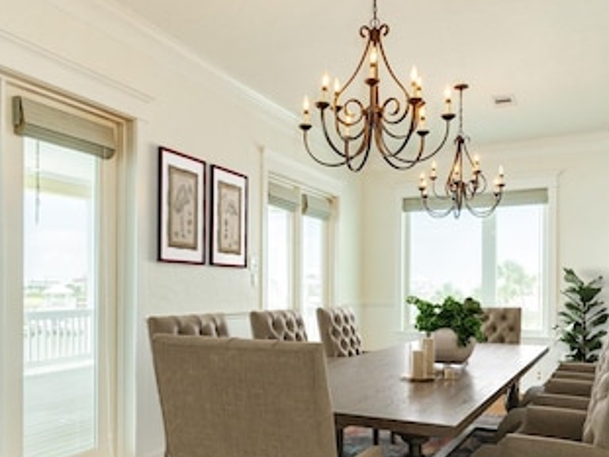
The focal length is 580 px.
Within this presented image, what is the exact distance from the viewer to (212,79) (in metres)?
4.32

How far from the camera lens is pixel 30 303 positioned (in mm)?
2984

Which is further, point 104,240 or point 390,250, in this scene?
point 390,250

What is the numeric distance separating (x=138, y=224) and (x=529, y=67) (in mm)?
2906

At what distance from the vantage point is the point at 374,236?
6.97 meters

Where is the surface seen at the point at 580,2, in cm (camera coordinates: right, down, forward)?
(150, -120, 326)

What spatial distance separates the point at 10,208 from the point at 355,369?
1.90 metres

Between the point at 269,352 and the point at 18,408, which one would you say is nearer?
the point at 269,352

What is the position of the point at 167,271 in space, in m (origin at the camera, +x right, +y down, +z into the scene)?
(-0.89, 0.29, 3.74)

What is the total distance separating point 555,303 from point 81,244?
472 cm

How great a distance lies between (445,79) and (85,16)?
8.30 feet

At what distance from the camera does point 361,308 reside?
6.92 m

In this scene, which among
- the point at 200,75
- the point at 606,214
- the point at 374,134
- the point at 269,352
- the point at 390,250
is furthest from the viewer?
the point at 390,250

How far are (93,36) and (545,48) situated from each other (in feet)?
9.15

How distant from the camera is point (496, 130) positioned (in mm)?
5803

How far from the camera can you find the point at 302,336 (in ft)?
12.8

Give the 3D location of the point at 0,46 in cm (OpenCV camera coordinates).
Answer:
(-142, -84, 282)

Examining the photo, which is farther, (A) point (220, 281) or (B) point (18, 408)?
(A) point (220, 281)

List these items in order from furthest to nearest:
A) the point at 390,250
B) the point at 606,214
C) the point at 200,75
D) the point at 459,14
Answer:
the point at 390,250 → the point at 606,214 → the point at 200,75 → the point at 459,14

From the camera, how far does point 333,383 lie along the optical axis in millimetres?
2526

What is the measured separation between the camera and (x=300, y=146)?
18.7 ft

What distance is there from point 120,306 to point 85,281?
0.91ft

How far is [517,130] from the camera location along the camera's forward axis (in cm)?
581
